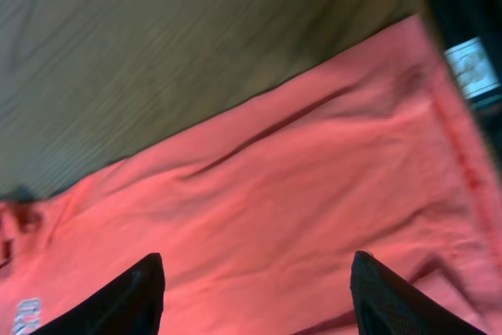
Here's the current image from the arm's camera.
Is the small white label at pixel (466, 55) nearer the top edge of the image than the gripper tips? yes
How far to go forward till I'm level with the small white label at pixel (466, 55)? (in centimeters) 14.2 centimeters
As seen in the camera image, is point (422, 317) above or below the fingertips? below
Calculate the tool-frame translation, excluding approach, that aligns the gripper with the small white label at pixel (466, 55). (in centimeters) right by 14.0 centimeters and up by 5.6 centimeters
